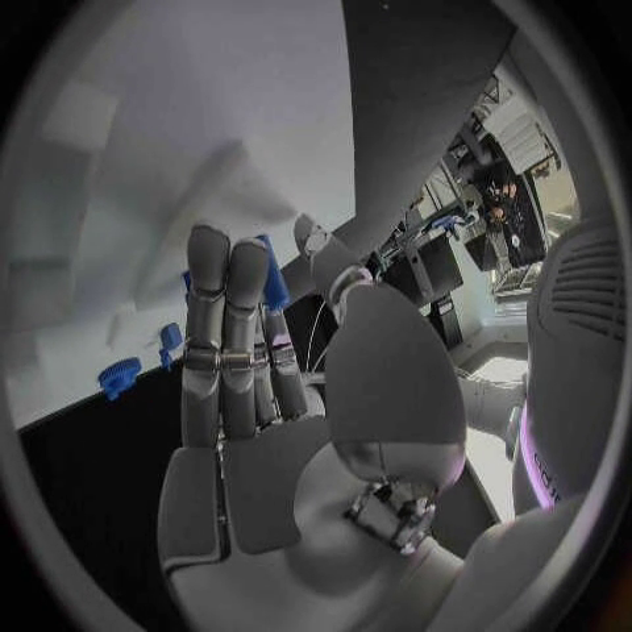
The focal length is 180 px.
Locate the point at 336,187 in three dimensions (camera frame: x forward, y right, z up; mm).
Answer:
(120, 19, 77)

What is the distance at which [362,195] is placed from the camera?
0.16 metres

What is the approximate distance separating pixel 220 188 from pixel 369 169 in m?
0.11

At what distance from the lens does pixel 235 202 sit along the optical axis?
0.260 ft

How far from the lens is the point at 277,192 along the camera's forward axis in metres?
0.09

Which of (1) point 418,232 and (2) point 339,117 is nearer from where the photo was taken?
(2) point 339,117

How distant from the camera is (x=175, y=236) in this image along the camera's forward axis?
0.07 metres

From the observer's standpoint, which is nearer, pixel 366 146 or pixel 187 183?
pixel 187 183

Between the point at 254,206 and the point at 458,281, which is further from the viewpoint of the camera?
the point at 458,281

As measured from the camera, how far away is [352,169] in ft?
0.35

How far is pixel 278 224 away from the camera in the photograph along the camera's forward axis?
0.12 m

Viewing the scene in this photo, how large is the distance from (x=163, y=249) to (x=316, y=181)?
0.09 meters

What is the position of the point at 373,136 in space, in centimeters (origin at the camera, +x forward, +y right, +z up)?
(8.7, 3.9, 9.1)

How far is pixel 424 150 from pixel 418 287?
1.06 metres

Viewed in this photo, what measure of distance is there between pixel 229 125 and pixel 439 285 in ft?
3.96

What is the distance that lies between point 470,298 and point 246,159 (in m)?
3.45

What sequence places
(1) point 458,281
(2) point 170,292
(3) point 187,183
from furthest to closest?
(1) point 458,281
(2) point 170,292
(3) point 187,183

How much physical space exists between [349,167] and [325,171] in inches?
0.83

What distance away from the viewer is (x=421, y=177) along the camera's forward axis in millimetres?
171

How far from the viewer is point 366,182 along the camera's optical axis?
0.14 metres

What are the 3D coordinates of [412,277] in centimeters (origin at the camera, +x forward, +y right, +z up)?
(101.1, 64.5, 19.4)

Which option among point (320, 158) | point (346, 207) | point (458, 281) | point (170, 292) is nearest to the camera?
point (320, 158)

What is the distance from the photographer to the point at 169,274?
0.292 feet
